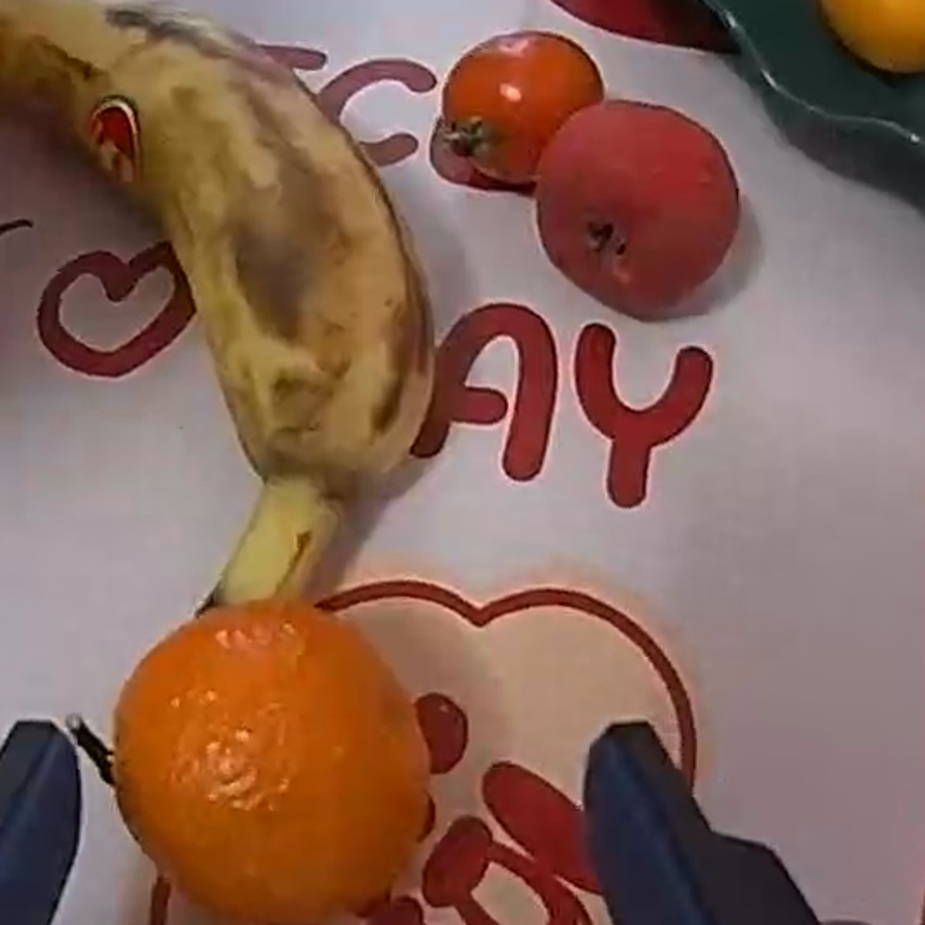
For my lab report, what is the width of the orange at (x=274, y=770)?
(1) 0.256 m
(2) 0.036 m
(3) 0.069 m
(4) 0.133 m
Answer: (2) 0.036 m
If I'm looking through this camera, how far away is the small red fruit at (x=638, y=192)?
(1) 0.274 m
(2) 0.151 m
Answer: (2) 0.151 m
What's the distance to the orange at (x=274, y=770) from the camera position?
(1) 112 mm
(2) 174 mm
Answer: (1) 112 mm
